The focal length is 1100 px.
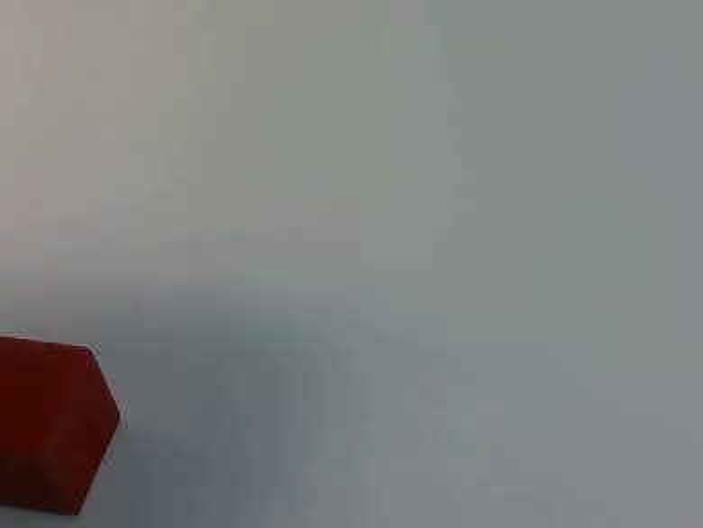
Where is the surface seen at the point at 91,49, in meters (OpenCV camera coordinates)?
(-0.147, -0.122, 0.634)

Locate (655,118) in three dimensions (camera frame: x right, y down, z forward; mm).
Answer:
(151, -72, 543)

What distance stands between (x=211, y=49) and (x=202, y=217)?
0.134m

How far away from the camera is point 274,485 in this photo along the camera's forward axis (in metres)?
0.426

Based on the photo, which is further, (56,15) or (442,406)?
(56,15)

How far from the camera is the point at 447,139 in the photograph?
1.808 feet

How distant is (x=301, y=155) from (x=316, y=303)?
0.099 metres

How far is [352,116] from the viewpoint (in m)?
0.573

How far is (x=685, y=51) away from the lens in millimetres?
577

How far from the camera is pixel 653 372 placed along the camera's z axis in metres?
0.440

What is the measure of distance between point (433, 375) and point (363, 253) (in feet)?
0.259

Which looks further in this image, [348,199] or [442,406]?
[348,199]

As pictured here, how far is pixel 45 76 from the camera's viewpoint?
619mm

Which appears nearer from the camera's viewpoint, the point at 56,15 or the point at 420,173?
the point at 420,173

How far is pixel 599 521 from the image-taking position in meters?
0.398

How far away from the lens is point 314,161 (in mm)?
553
